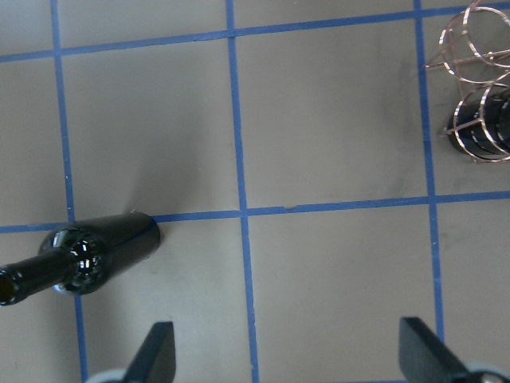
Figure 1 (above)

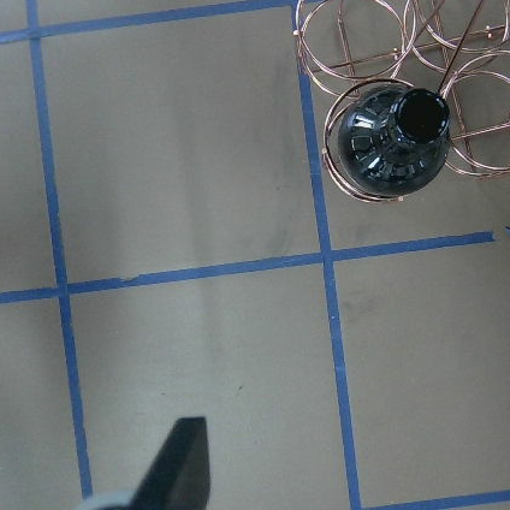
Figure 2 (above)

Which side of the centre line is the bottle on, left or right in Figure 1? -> Left
